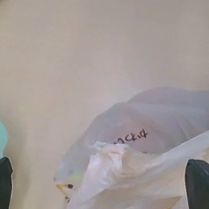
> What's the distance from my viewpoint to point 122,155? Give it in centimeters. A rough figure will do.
Approx. 24 cm.
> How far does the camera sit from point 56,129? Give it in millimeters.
Approx. 512 mm.
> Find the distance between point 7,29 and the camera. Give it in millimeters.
Approx. 581 mm.
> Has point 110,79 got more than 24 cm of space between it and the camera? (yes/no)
Yes.
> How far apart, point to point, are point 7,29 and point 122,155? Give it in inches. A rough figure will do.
Approx. 16 in.
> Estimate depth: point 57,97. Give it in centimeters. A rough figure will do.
Approx. 53 cm.
